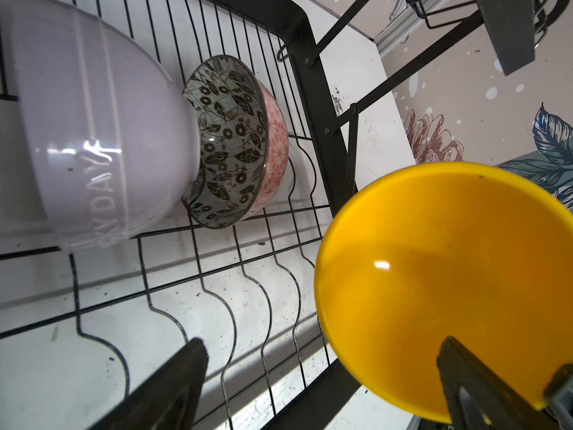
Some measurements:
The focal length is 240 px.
left or right: which way does the dish rack located at (90,317) go to reach the patterned bowl located at (245,149)? right
What direction should the gripper shift laterally to get farther from the yellow bowl located at (455,251)? left
I need the gripper to get away from the patterned bowl located at (245,149). In the image, should it go down or up? down
Is the yellow bowl located at (455,251) down or up from the patterned bowl located at (245,149) as it appears in the image? down
Against the yellow bowl located at (455,251) as a reference, what is the depth of the patterned bowl located at (245,149) relative to the camera? Answer farther or closer. farther
